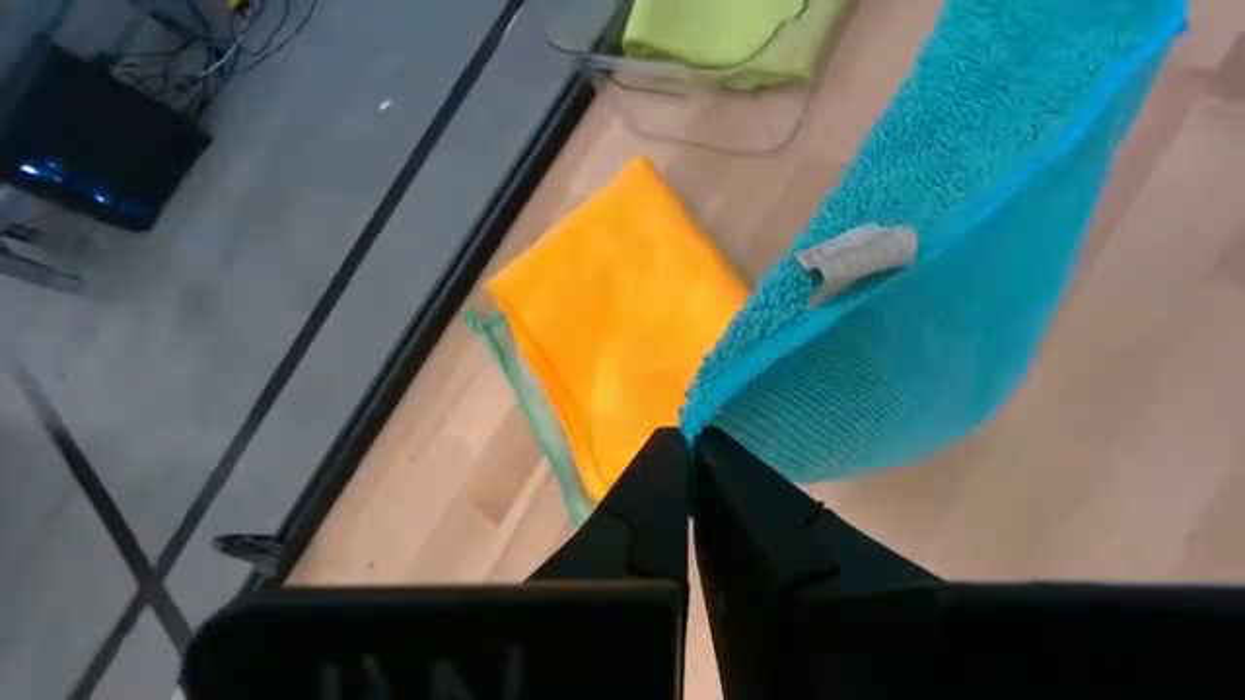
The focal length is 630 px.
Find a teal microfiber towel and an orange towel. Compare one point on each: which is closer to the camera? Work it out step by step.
Teal microfiber towel: at (853, 380), depth ~ 13.1 cm
Orange towel: at (619, 294), depth ~ 42.7 cm
Comparison: 13.1 < 42.7
Closer to the camera: teal microfiber towel
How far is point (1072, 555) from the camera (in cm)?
31.6
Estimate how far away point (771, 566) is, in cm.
6.2
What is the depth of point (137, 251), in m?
2.433
